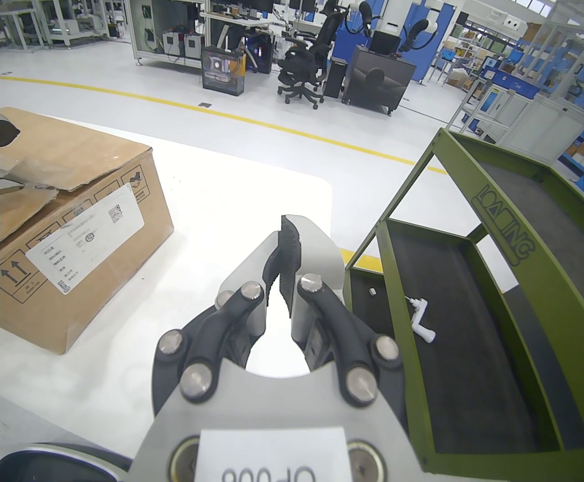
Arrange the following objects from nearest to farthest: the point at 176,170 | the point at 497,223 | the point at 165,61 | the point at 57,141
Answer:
the point at 57,141
the point at 497,223
the point at 176,170
the point at 165,61

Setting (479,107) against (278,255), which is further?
(479,107)

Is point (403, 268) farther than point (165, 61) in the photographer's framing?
No

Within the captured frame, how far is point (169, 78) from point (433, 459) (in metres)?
3.658

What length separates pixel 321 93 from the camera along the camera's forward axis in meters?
3.119

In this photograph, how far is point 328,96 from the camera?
10.339 feet

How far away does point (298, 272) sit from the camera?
105 millimetres

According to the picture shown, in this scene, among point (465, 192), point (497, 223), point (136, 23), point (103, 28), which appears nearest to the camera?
point (497, 223)

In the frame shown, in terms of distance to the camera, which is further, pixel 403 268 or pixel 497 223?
pixel 403 268

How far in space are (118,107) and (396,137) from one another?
9.827ft

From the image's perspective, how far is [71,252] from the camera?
229 mm

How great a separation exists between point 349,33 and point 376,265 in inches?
142.74

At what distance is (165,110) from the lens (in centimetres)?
205.9

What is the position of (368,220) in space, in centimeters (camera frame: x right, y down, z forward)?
(59.1, -10.0, 152.2)

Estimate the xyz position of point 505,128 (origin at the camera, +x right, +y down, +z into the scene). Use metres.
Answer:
(2.966, -1.418, 2.653)

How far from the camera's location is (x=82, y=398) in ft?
0.771

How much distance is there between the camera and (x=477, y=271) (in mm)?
706

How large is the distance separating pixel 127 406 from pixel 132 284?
163mm

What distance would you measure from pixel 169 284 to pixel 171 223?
4.38 inches

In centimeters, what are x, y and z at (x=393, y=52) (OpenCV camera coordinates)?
(150.7, -249.7, 281.5)

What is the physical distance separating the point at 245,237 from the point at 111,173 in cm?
23.0

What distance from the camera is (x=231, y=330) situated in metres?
0.074

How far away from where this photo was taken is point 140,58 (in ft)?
9.214
